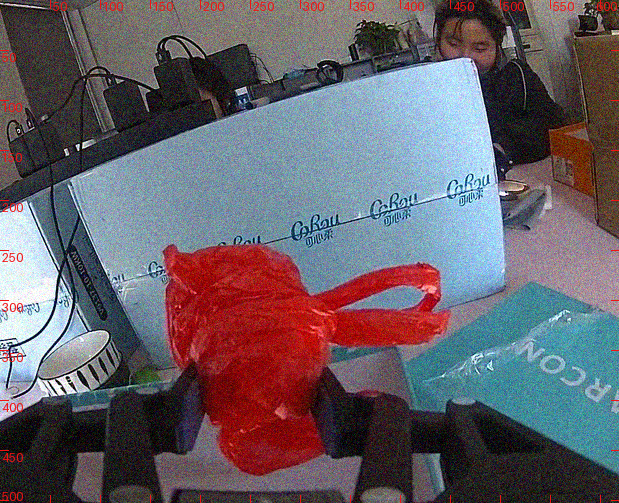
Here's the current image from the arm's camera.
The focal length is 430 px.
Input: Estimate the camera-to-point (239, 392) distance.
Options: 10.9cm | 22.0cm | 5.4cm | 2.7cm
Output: 10.9cm
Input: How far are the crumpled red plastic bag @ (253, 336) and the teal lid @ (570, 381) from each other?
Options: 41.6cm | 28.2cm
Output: 28.2cm
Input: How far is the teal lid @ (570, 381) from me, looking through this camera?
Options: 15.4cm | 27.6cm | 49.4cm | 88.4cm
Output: 27.6cm
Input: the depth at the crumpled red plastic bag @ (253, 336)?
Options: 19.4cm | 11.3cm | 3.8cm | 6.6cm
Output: 11.3cm
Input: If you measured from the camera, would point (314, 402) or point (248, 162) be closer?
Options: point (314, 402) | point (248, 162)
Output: point (314, 402)
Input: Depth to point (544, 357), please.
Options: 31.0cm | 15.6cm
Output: 31.0cm
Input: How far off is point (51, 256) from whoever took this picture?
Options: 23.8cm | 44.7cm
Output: 44.7cm
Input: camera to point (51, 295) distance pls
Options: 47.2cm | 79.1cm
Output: 47.2cm
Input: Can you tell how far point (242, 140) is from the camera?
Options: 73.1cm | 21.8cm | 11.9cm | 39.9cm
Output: 39.9cm
